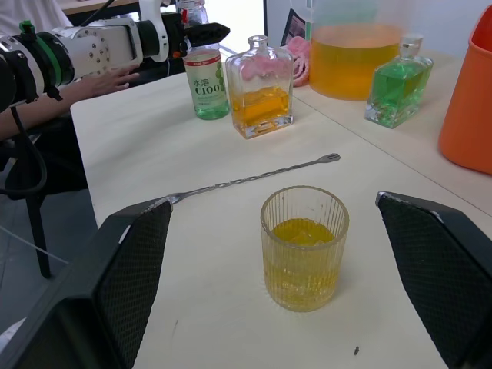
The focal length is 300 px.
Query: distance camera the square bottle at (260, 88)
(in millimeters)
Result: 454
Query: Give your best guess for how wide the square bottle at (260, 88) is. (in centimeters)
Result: 10.0
